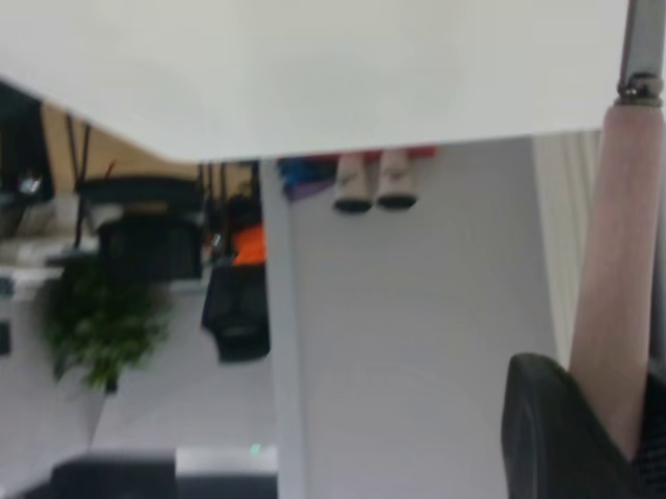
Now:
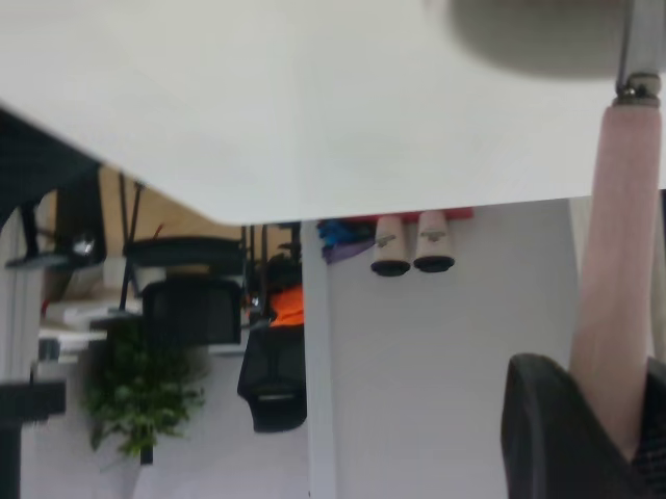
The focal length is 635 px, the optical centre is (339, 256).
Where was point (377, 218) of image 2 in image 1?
[338, 158]
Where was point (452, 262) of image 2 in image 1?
[414, 201]
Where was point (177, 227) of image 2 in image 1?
[130, 165]
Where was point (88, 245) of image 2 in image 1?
[36, 183]
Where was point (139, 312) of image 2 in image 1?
[96, 250]
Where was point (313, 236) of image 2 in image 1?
[273, 175]
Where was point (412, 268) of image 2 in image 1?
[374, 207]
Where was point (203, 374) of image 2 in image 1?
[165, 309]
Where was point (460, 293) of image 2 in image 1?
[422, 232]
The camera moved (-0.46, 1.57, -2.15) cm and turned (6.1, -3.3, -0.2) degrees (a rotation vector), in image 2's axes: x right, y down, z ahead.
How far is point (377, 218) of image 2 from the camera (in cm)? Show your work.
In image 1: (338, 158)
Lens distortion: small
Corrected for the turn = (338, 158) rotated by (-6.1, 3.3, 0.2) degrees = (375, 226)
Disparity in y = 226 - 218 = 8 px, too small to triangulate
Depth ≈ 173.4 cm
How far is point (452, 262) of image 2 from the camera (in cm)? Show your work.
In image 1: (414, 201)
Lens distortion: small
Corrected for the turn = (414, 201) rotated by (-6.1, 3.3, 0.2) degrees = (451, 269)
Disparity in y = 269 - 262 = 7 px, too small to triangulate
Depth ≈ 162.7 cm
